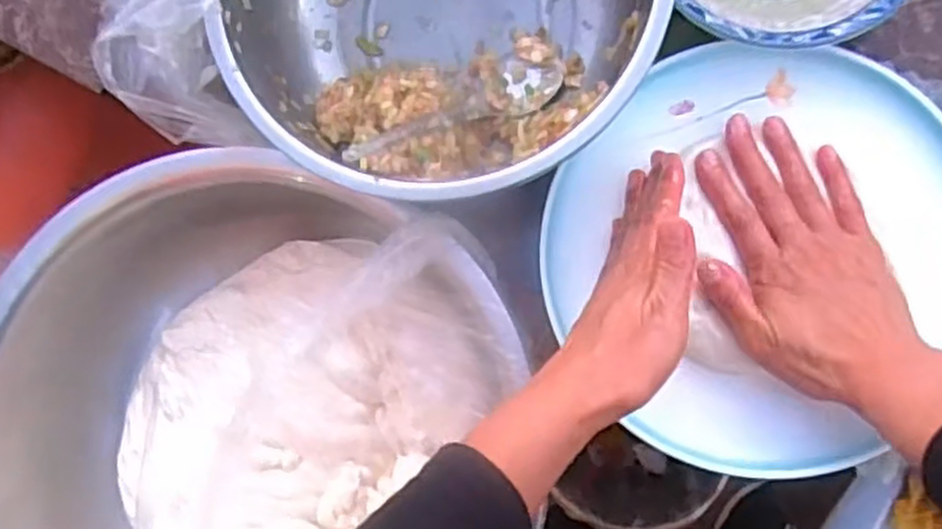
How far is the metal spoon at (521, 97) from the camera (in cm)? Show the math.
Edges: (341, 152), (564, 77)
Actual size across the view ≈ 14.5 cm
Size in pixels = sqrt((564 - 341)^2 + (152 - 77)^2) = 235 px
Focal length ≈ 780 px
Depth = focal length * actual size / size in pixels = 780 * 14.5 / 235 = 48.1 cm
